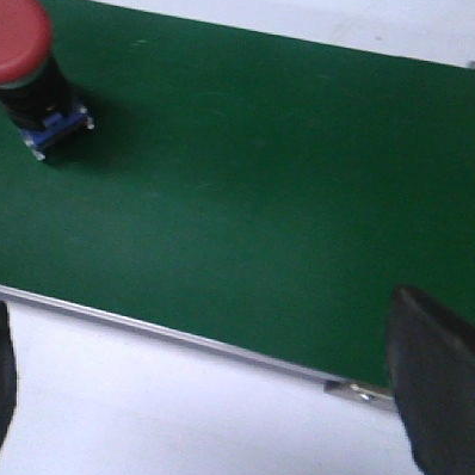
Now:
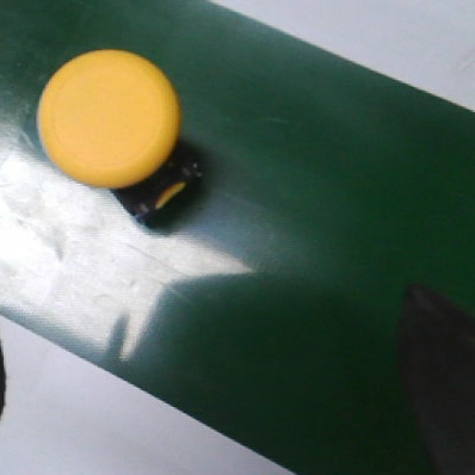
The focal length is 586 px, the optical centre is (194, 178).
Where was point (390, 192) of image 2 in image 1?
[283, 116]
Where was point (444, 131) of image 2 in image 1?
[314, 64]
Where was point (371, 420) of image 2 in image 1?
[305, 293]
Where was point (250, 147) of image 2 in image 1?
[165, 105]
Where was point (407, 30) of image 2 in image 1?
[284, 20]
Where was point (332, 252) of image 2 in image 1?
[247, 170]
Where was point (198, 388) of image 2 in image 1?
[158, 300]
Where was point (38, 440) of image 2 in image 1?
[32, 423]
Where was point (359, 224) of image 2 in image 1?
[264, 145]
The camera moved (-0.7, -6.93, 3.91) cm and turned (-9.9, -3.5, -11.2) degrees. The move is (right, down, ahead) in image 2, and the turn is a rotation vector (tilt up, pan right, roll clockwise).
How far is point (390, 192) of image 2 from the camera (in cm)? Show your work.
In image 1: (283, 116)
Lens distortion: small
Without the rotation = (283, 116) rotated by (9.9, 3.5, 11.2) degrees = (344, 33)
Parallax in y = 33 - 192 = -159 px
Pixels from centre = 33 - 178 = -145 px
Depth = (focal length * move down - pixels from centre * move ahead) / parallax = (586 * (-6.93) - (-145) * 3.91) / (-159) = (-4060.98 - (-566.95)) / (-159) = -3494.03 / (-159) = 22.0 cm
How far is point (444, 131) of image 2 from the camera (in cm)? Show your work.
In image 1: (314, 64)
Lens distortion: small
Without the rotation = (314, 64) rotated by (9.9, 3.5, 11.2) degrees = (390, -17)
Parallax in y = -17 - 131 = -148 px
Pixels from centre = -17 - 178 = -195 px
Depth = (focal length * move down - pixels from centre * move ahead) / parallax = (586 * (-6.93) - (-195) * 3.91) / (-148) = (-4060.98 - (-762.45)) / (-148) = -3298.53 / (-148) = 22.3 cm
